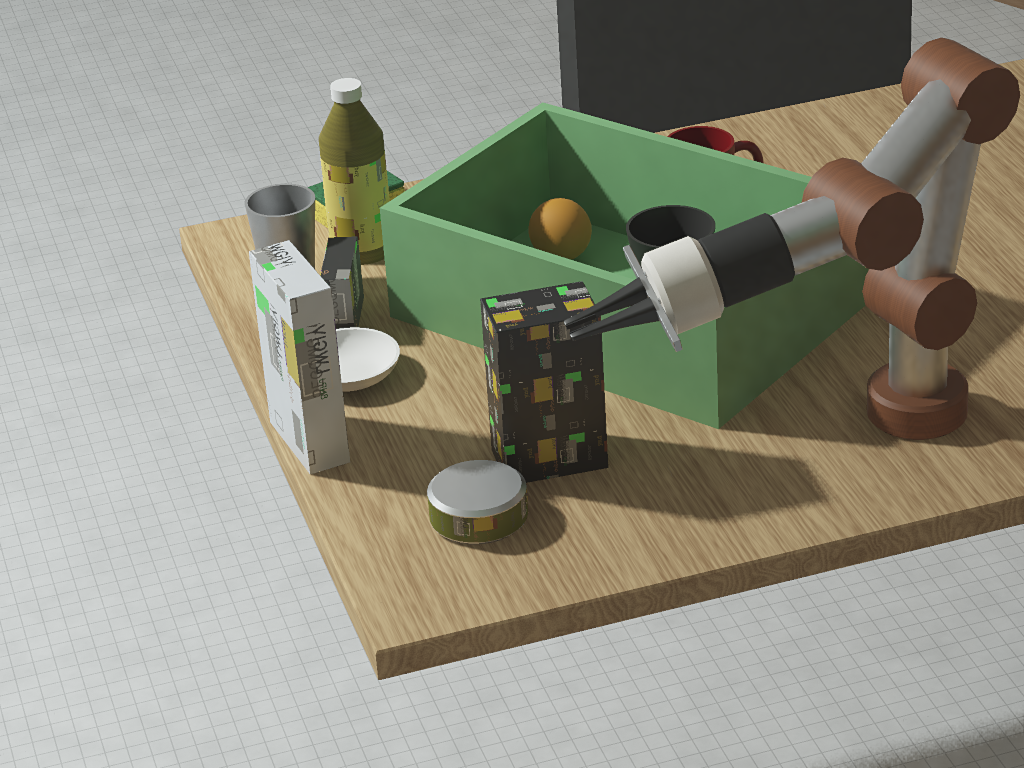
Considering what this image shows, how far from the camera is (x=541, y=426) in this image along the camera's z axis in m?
2.360

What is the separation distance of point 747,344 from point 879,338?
17.8 cm

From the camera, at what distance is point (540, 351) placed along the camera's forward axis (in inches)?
91.38

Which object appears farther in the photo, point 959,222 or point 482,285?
point 482,285

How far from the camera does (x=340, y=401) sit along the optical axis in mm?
2395

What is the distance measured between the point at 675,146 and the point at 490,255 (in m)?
0.251

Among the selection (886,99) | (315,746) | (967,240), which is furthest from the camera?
(315,746)

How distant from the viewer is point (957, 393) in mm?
2404

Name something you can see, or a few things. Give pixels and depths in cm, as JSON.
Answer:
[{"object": "bottle", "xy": [354, 170], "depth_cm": 268.0}]

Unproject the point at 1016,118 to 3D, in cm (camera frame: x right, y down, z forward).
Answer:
(54.1, -28.5, 292.4)

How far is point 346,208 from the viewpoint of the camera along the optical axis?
8.871 ft

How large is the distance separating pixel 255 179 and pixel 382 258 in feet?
6.201

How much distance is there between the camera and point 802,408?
2463mm

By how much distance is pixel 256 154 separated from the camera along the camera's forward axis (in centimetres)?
467.4

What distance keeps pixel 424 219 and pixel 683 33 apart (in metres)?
1.562

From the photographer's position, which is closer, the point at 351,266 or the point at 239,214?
the point at 351,266

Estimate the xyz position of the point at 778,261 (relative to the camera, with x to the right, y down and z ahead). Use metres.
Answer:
(0.212, -0.097, 2.169)

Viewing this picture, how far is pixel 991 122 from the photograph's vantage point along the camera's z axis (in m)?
2.277
